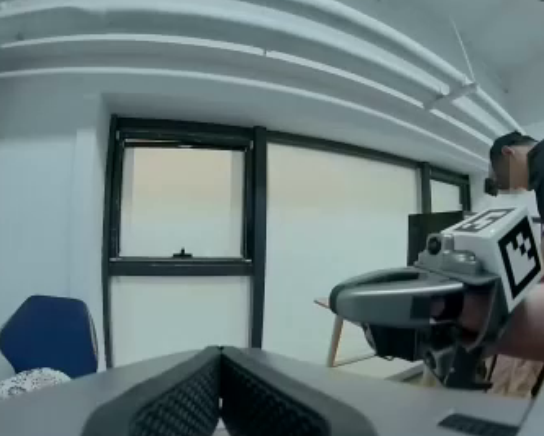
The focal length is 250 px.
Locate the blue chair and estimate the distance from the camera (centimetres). (49, 337), 64 cm
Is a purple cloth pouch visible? No.
